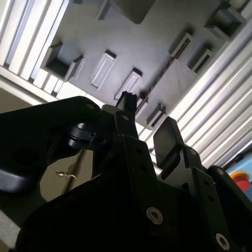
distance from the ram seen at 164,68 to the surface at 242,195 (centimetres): 24.4
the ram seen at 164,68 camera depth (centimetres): 30.7
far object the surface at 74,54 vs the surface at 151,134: surface at 151,134
